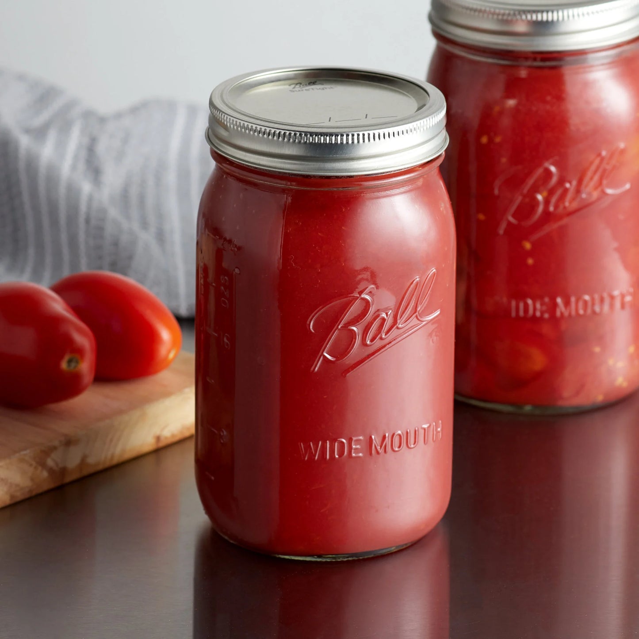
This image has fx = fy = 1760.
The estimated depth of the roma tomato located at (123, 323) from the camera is 825 millimetres.
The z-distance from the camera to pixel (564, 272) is 805 millimetres.
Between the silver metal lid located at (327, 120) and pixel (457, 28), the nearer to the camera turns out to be the silver metal lid located at (327, 120).
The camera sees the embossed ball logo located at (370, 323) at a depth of 663 millimetres.
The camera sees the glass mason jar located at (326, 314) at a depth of 660 millimetres.
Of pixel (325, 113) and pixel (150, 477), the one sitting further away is pixel (150, 477).
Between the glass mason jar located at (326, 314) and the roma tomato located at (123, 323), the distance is 190 millimetres.
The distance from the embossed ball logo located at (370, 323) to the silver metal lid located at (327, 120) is 77 millimetres.
